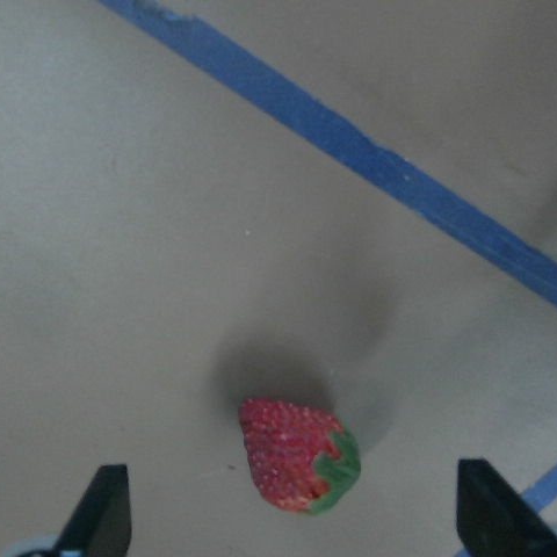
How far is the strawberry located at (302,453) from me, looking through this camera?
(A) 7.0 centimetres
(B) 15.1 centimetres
(B) 15.1 centimetres
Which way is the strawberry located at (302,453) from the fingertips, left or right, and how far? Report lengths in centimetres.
0.3 centimetres to the right
